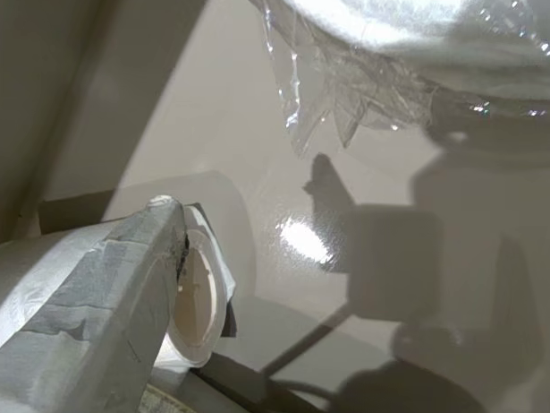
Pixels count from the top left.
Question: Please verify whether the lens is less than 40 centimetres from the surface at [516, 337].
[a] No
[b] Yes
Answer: b

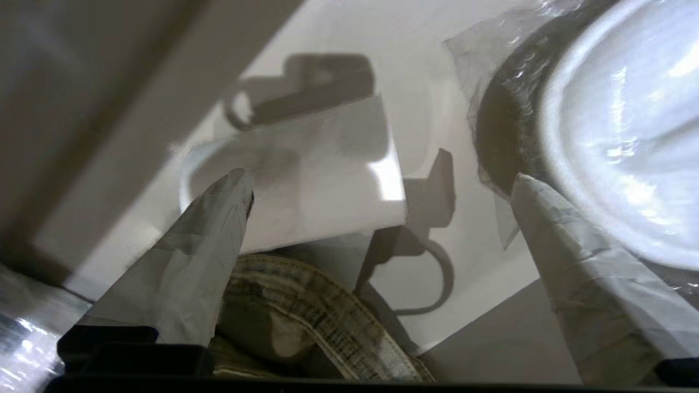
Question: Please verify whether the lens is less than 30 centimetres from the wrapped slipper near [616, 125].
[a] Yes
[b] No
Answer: a

